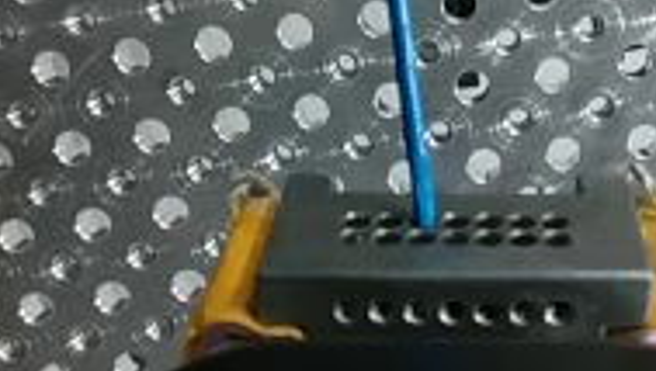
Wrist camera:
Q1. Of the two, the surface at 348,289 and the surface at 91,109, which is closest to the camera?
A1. surface at 348,289

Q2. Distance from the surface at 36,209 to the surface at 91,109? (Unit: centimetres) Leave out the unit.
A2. 3.2

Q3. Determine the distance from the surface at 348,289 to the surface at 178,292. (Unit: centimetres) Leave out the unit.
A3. 18.9

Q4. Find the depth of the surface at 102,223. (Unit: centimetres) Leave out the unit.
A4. 29.5

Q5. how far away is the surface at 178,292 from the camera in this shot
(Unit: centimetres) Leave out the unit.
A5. 29.8

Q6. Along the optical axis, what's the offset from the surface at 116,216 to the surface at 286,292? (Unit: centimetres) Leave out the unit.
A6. -18.0

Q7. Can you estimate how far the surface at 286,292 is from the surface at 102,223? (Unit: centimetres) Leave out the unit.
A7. 18.9

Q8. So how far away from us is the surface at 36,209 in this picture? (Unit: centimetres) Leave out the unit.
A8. 29.3

